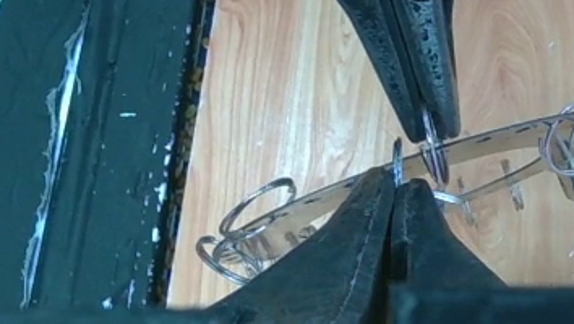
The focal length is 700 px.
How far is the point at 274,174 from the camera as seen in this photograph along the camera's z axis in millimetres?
393

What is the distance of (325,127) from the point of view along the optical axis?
1.287 ft

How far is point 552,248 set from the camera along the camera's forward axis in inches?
13.81

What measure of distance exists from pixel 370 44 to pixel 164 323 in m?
0.110

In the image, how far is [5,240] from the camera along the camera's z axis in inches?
16.26

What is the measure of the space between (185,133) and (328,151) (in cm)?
8.5

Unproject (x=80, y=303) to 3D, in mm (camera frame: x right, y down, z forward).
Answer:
(-105, 73, 399)

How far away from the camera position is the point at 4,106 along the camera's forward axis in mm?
432

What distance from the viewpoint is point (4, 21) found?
0.446 metres

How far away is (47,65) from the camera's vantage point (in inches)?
17.05

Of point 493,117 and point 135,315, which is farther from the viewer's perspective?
point 493,117

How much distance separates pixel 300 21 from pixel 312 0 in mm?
15

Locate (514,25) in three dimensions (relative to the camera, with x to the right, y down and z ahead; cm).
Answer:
(13.1, -7.9, 38.2)

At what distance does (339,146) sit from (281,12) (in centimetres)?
9.0

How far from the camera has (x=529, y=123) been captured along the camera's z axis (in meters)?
0.351

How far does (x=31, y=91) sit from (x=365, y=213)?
0.353m

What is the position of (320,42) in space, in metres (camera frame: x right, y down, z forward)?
(0.020, -0.069, 0.405)

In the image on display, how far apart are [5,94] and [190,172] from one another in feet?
0.393

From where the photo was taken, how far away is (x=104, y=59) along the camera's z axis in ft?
1.406
